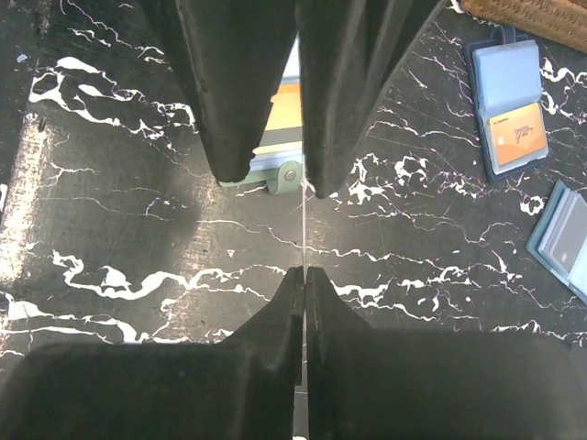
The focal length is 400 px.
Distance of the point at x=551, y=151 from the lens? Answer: 19.2 inches.
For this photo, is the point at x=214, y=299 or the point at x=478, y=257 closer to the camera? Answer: The point at x=214, y=299.
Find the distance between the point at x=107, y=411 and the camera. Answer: 1.2 inches.
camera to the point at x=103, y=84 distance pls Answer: 11.7 inches.
